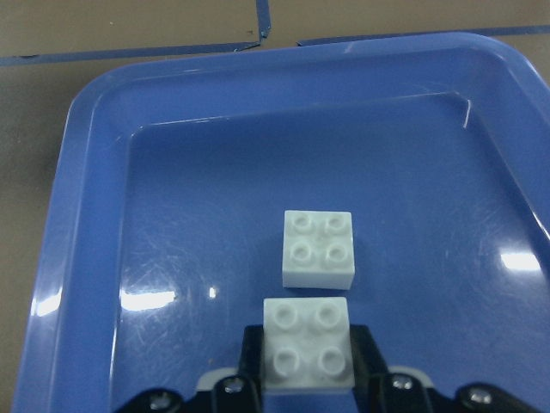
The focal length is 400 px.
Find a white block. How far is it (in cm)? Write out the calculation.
Position in the image: (318, 238)
Opposite edges: (317, 288), (319, 212)
Size in pixels = √((319 − 317)² + (288 − 212)²) = 76 px
Actual size ≈ 3.6 cm
Distance = focal length × actual size ÷ size in pixels = 400 × 3.6 ÷ 76 = 18.9 cm
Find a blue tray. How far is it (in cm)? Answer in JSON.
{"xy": [418, 133], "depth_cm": 24.5}
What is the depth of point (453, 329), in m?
0.18
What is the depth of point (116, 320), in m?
0.19
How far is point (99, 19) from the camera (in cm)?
32.0
